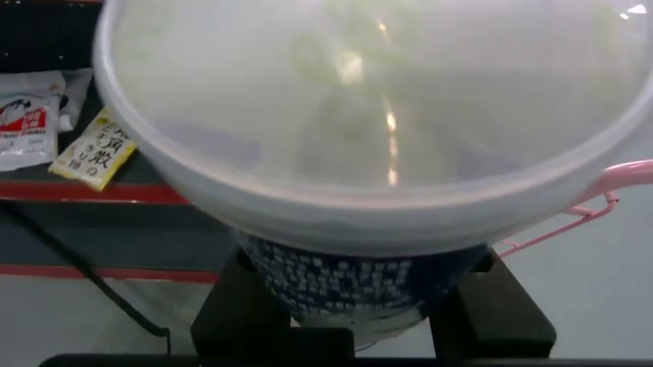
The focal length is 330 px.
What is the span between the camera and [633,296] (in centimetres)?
103.0

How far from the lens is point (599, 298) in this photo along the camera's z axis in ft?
3.379

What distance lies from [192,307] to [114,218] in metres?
0.374

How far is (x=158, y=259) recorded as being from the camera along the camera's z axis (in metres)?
0.987

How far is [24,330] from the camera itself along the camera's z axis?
0.938 m

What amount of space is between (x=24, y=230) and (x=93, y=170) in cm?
62.7

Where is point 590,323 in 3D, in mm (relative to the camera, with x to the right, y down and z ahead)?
(781, 410, 997)

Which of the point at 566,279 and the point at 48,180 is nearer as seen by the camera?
the point at 48,180

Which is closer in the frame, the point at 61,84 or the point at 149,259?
the point at 61,84

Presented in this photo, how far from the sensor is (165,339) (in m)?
0.932

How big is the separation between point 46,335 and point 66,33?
804 millimetres

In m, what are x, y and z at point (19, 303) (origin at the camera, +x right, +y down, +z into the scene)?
(-0.880, 0.340, 0.973)

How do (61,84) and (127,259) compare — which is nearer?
(61,84)

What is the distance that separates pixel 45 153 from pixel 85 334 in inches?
22.01

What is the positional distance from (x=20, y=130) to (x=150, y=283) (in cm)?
53.1

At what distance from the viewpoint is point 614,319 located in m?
1.001

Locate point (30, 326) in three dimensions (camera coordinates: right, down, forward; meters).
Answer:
(-0.825, 0.396, 0.944)

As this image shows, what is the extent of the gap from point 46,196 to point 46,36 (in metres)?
0.356

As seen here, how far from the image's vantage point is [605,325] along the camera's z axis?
0.993 metres

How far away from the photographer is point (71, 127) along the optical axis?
2.315 feet

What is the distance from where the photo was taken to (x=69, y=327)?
94.4 centimetres
